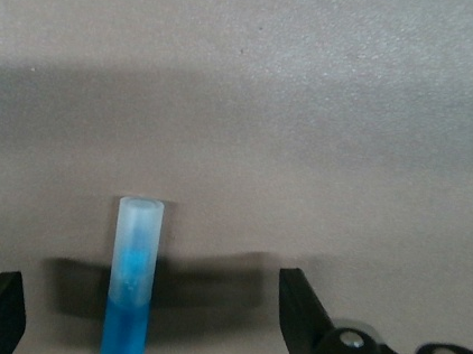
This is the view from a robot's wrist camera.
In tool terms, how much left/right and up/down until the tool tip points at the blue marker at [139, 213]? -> 3 millimeters to the left / 29 millimeters up
